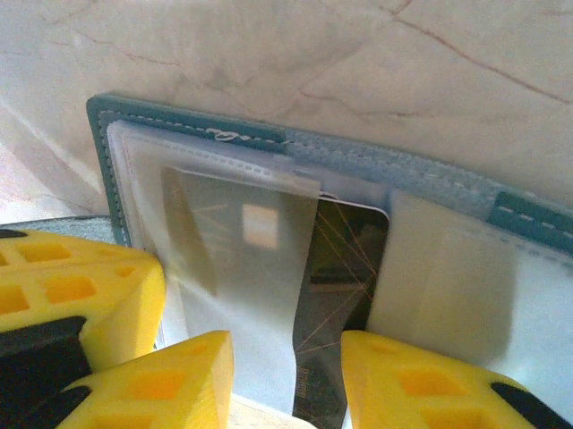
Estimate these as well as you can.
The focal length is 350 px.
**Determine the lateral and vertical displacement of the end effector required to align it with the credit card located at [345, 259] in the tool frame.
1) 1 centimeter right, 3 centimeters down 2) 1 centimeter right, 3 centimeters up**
2

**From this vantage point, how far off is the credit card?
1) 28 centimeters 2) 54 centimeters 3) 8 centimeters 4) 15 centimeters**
3

